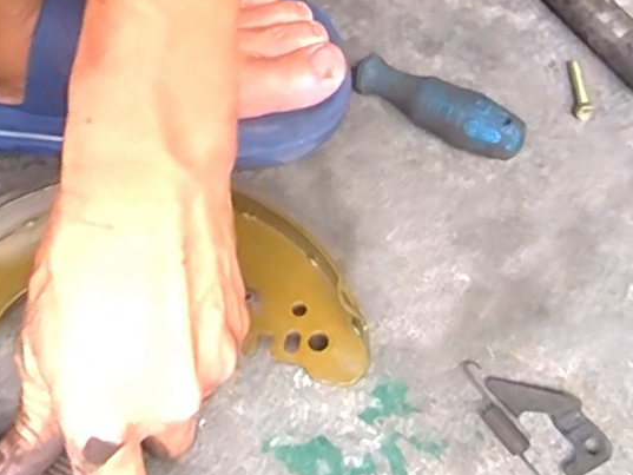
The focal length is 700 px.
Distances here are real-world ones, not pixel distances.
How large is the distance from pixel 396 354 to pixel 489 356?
0.04 meters

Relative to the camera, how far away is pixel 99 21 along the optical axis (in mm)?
227

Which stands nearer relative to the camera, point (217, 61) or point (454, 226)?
point (217, 61)

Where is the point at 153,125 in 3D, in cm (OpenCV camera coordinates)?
(-5.4, -3.7, 23.2)

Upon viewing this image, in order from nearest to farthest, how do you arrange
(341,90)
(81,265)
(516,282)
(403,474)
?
(81,265) < (403,474) < (516,282) < (341,90)

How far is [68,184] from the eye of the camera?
239 millimetres

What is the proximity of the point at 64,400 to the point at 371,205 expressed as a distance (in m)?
0.18

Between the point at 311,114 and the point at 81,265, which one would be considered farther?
the point at 311,114

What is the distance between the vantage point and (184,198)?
24.2 centimetres

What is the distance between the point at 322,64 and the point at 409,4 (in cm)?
10.0

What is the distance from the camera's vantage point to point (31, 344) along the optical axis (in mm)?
251

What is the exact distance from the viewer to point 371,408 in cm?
30.8

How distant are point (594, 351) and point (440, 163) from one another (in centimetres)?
12.1

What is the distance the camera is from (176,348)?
0.788ft

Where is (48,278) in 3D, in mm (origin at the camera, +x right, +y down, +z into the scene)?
(-92, 14, 243)

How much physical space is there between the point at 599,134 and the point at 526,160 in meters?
0.04

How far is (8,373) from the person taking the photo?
334mm

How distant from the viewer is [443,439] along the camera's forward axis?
299mm

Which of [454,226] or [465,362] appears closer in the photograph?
[465,362]

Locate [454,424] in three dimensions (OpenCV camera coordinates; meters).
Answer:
(0.059, 0.080, 0.301)

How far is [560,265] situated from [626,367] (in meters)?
0.05

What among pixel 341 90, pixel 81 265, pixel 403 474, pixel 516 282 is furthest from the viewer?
pixel 341 90

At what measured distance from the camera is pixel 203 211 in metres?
0.25
